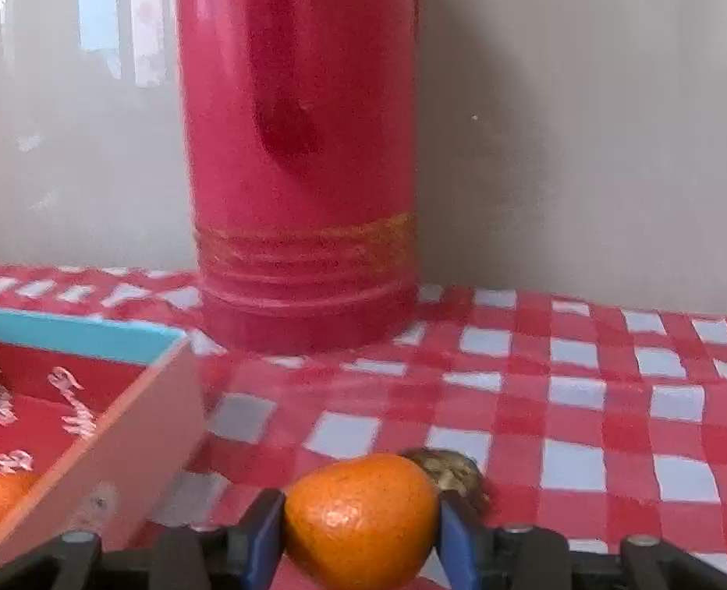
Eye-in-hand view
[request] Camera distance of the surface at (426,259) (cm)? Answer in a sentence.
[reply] Looking through the camera, the surface at (426,259) is about 46.5 cm away.
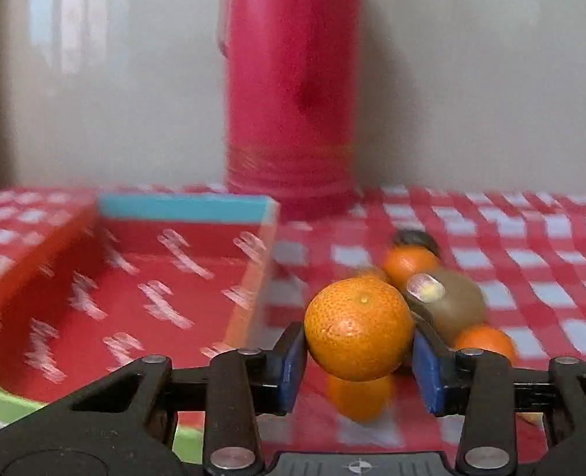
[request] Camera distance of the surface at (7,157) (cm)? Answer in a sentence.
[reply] Looking through the camera, the surface at (7,157) is about 61.8 cm away.
